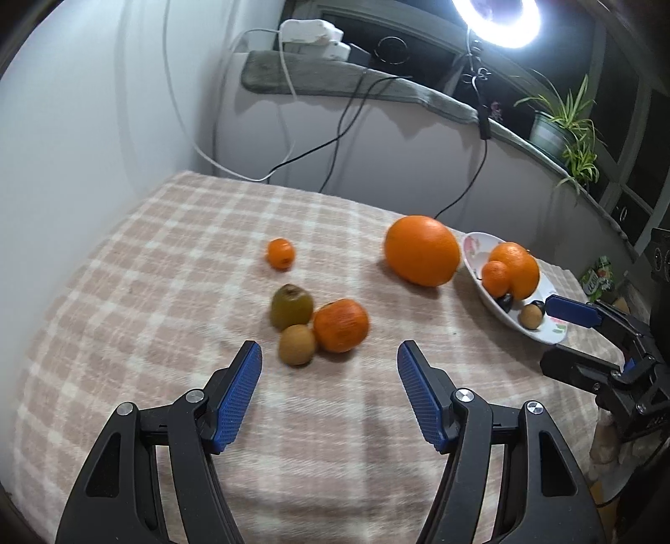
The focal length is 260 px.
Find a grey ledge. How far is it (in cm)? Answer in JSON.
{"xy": [377, 84], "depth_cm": 34.2}
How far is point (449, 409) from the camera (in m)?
0.07
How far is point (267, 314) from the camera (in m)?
0.18
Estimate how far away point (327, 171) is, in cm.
47.1
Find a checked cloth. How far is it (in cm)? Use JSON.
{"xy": [167, 268], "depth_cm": 19.0}
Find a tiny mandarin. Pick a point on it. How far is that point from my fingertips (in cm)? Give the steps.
Where the fingertips would meet: at (330, 345), depth ≈ 13.1 cm
Tiny mandarin: at (280, 253), depth ≈ 21.3 cm
Forward = object depth − fingertip depth = 21.3 − 13.1 = 8.2 cm
Right of the fingertips ≈ -4.2 cm
Down from the fingertips ≈ -5.6 cm
Distance = √(forward² + right² + down²) = √(8.2² + (-4.2)² + (-5.6)²) = 10.8 cm
